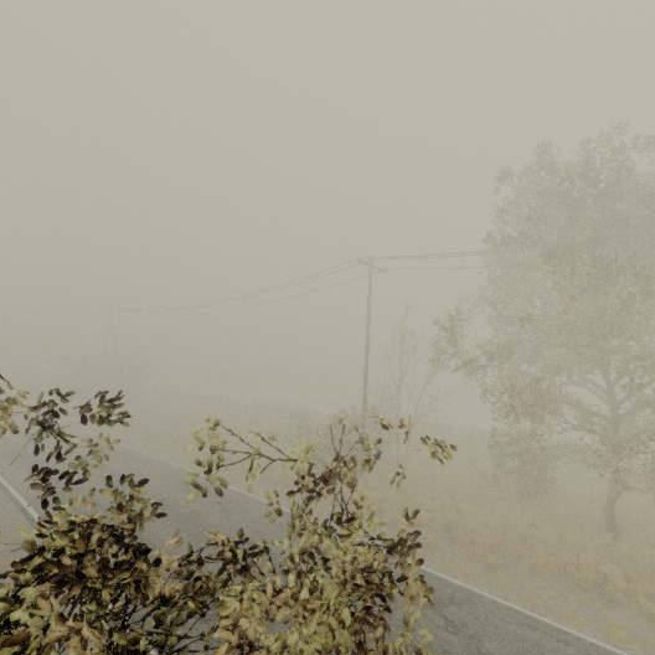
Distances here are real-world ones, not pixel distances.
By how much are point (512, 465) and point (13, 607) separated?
18455 millimetres

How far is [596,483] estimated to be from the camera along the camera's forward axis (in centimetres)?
2146

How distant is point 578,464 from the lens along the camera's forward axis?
1704cm

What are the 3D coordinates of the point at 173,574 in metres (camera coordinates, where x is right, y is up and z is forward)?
(-1.35, -2.17, 3.60)

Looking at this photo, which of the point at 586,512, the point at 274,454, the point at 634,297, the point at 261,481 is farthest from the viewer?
the point at 274,454

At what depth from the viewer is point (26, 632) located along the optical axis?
8.09 feet

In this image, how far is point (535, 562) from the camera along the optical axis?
493 inches

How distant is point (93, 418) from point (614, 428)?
17473 mm

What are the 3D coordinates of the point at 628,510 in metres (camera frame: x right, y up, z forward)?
(13.18, -8.00, 17.20)

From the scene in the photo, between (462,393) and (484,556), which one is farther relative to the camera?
(462,393)

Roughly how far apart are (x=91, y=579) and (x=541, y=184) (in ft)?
48.9

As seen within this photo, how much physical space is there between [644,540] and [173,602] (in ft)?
57.7

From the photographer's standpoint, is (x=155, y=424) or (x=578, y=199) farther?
(x=155, y=424)

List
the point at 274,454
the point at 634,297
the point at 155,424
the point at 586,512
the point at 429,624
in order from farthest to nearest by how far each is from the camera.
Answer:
1. the point at 155,424
2. the point at 274,454
3. the point at 586,512
4. the point at 634,297
5. the point at 429,624

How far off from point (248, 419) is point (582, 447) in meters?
30.1

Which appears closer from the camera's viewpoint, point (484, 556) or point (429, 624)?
point (429, 624)

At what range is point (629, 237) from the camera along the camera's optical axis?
12.6 metres

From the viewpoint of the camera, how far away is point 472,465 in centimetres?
2389

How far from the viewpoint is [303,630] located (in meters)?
3.08

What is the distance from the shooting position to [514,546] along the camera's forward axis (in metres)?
14.1
